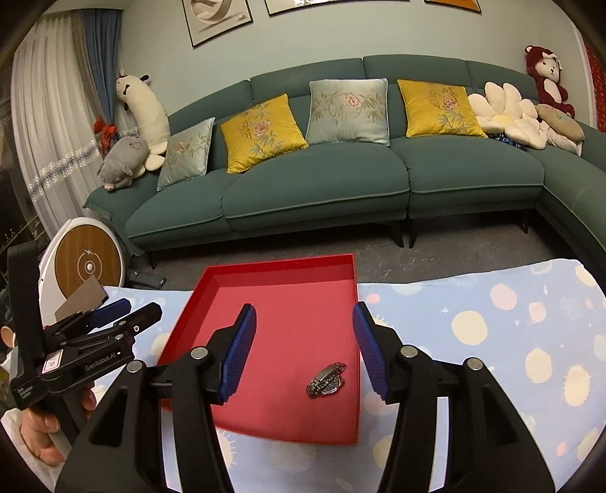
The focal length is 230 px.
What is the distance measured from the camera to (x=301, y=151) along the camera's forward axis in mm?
1017

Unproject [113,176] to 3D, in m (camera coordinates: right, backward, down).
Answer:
(-1.064, -0.937, -0.390)

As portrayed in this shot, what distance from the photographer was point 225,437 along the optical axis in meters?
0.18

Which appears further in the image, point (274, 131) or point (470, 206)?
point (274, 131)

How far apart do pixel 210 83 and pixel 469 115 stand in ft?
5.33

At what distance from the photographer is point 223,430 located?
0.19 meters

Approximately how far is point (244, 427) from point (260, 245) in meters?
1.04

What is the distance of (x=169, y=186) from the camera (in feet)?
3.98

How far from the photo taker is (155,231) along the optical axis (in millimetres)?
966

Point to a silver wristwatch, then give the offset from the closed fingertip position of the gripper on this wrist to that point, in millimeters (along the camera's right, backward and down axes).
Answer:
[327, 380], offset (24, -84, 104)

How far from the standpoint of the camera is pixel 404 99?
0.95m

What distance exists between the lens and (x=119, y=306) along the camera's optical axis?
19.4 centimetres

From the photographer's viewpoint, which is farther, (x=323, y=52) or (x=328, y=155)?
(x=323, y=52)

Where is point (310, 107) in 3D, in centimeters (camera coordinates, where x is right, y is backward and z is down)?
(3.8, -108.8, -74.0)

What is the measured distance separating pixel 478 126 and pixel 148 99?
7.174 feet

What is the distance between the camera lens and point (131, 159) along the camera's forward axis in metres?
1.03

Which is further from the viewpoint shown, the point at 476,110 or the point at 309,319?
the point at 476,110

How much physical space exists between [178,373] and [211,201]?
92.9 cm
